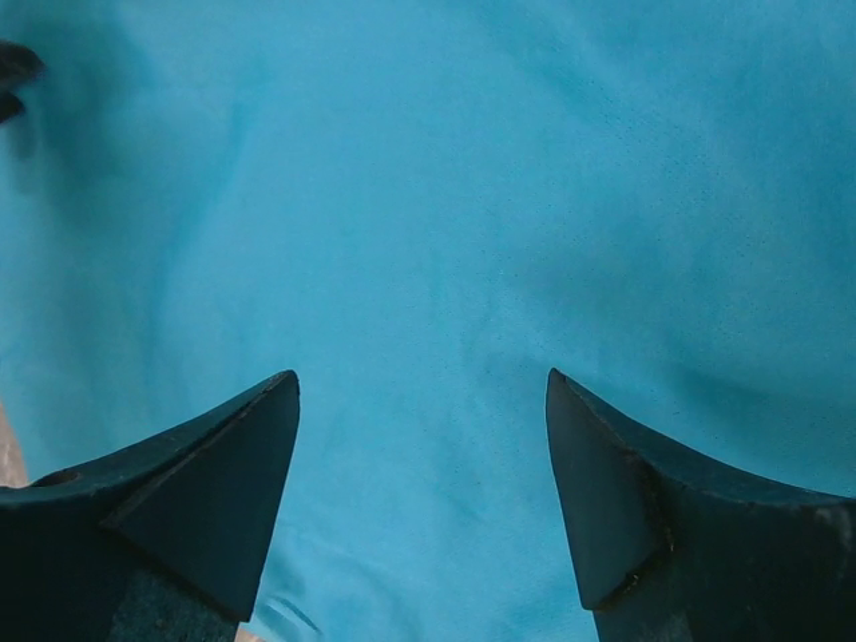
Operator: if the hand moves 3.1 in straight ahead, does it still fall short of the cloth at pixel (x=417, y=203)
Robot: yes
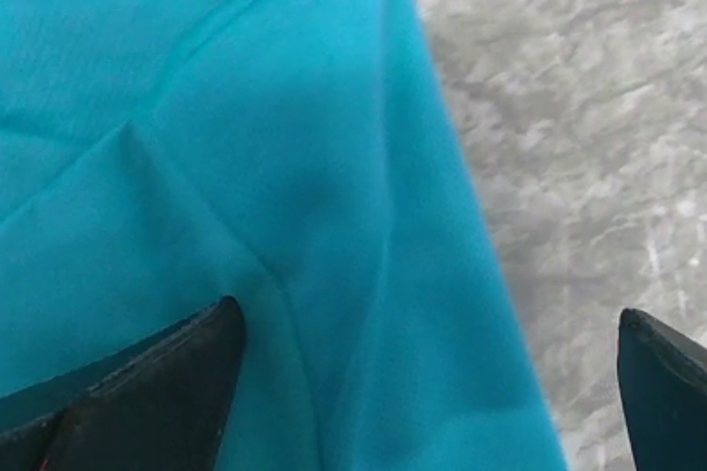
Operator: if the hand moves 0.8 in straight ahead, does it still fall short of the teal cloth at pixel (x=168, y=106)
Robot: yes
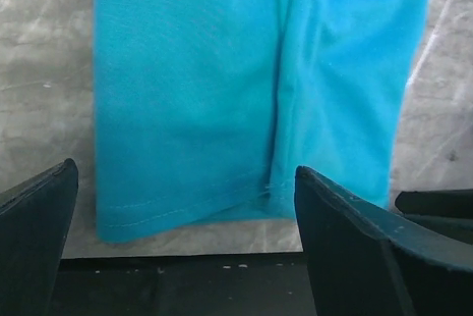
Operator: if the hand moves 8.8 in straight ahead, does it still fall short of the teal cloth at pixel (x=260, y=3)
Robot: no
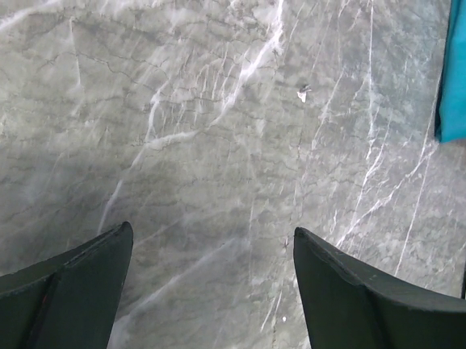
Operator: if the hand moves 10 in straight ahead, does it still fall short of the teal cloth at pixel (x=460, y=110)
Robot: no
